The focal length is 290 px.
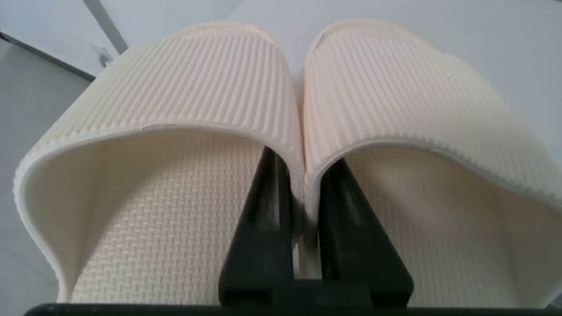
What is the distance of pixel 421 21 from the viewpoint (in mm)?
330
